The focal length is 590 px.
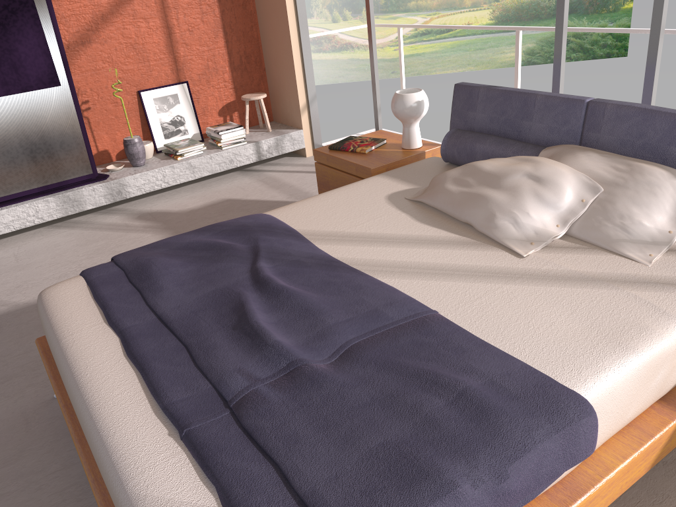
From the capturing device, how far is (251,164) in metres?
5.61

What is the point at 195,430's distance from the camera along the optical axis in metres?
1.50

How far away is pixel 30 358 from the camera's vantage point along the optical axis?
2.97 m

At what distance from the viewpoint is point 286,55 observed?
17.4 feet

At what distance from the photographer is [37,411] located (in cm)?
258

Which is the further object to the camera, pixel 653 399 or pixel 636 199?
pixel 636 199

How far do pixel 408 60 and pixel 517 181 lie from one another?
20122 mm

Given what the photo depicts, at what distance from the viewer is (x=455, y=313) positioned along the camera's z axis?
1896 millimetres

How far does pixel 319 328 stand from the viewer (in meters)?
1.84

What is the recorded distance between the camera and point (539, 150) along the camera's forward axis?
2736 mm

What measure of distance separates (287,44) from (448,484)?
15.3 ft

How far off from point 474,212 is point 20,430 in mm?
2119

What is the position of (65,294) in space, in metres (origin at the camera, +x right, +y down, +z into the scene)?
(-1.08, 0.16, 2.32)

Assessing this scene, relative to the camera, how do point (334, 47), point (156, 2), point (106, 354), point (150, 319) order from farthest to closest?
point (334, 47) → point (156, 2) → point (150, 319) → point (106, 354)

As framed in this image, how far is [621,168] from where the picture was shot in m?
2.32

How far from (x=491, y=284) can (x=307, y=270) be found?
67 cm

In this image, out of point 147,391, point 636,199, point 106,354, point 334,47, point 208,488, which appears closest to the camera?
point 208,488

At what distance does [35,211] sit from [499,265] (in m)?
3.68

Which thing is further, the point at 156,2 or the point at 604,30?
the point at 156,2

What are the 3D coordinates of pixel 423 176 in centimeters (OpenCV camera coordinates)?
(45, -41, 310)

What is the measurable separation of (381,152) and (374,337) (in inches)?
78.6

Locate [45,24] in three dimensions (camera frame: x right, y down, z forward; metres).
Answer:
(-2.11, -1.65, 4.21)

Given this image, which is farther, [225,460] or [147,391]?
[147,391]
